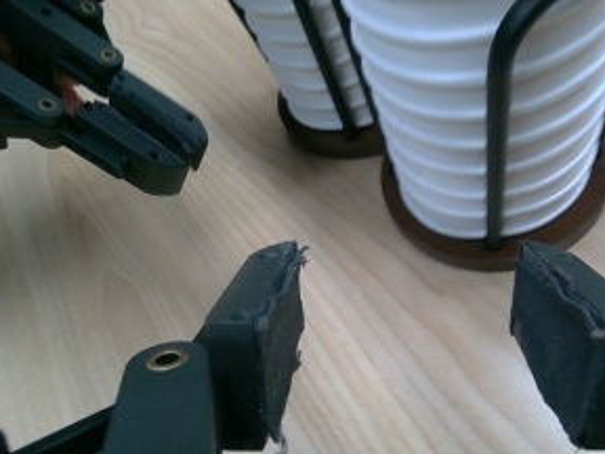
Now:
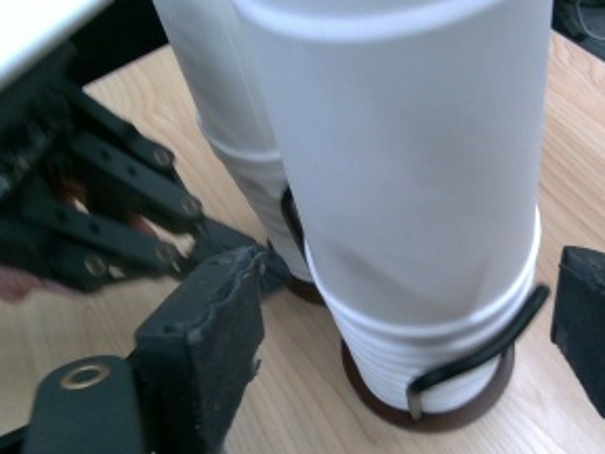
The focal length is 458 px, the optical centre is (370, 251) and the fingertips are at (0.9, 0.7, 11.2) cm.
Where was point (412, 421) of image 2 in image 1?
[489, 249]
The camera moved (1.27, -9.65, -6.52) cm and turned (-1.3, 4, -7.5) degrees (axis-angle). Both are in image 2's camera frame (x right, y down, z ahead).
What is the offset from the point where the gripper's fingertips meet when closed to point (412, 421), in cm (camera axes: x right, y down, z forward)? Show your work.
In image 1: (489, 249)
Lens distortion: small
Corrected for the turn = (489, 249) rotated by (1.3, -4, 7.5) degrees = (455, 252)
Parallax in y = 252 − 421 = -169 px
Pixels from centre = 252 − 251 = 1 px
Depth = (focal length × move down − pixels from centre × move ahead) ÷ parallax = (458 × (-9.65) − 1 × (-6.52)) ÷ (-169) = (-4419.7 − (-6.52)) ÷ (-169) = -4413.18 ÷ (-169) = 26.1 cm
Right of the camera = (x − centre x) × depth ÷ focal length = (412 − 370) × 26.1 ÷ 458 = 2.4 cm
Down from the camera = (y − centre y) × depth ÷ focal length = (421 − 251) × 26.1 ÷ 458 = 9.7 cm
From the fingertips = (right, down, depth) − fingertips = (2.4, 9.7, 26.1) − (0.9, 0.7, 11.2) = (1.5, 9.0, 14.9) cm
Between the fingers? no
